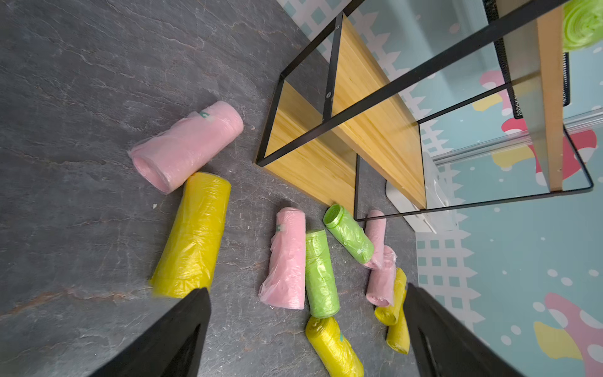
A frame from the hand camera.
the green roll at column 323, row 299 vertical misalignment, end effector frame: Down by 0.232 m
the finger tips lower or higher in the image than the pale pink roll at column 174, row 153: Lower
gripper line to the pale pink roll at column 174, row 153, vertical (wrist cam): Up by 0.009 m
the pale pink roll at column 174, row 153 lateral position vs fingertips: Left by 0.145 m
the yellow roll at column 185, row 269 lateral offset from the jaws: Left by 0.126 m
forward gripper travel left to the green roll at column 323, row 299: 0.168 m
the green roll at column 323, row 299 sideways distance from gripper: Right by 0.033 m
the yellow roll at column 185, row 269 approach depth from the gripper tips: 0.098 m
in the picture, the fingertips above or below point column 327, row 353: Above
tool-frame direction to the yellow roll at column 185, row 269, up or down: Down
